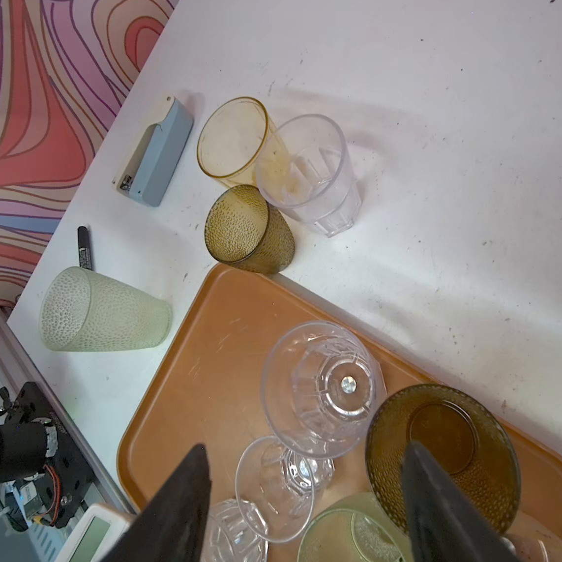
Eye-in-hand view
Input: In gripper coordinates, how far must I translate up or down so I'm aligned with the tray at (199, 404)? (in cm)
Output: Down 19.5 cm.
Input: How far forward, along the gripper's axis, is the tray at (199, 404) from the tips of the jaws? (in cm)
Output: About 20.3 cm.
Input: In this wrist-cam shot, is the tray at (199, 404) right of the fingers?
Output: No.
